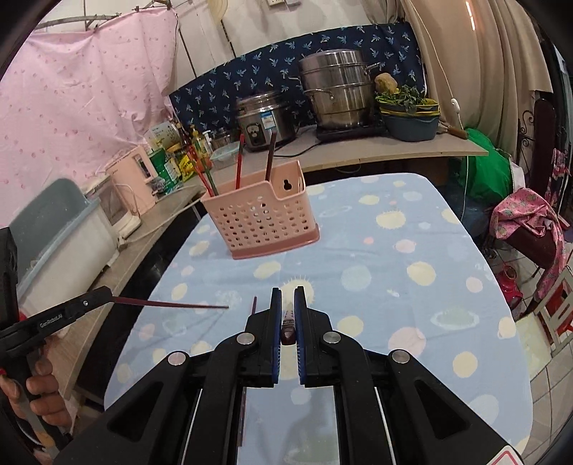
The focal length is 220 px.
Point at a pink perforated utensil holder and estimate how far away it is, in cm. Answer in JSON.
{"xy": [258, 222], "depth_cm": 39.7}
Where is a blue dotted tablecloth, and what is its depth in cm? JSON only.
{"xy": [394, 272], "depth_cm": 30.7}
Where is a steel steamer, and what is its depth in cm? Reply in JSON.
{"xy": [337, 89], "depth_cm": 64.7}
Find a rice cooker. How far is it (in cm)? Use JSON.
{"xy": [265, 118], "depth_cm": 84.1}
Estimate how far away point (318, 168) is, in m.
0.65
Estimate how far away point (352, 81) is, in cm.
62.5
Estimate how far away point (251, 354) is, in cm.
7.1
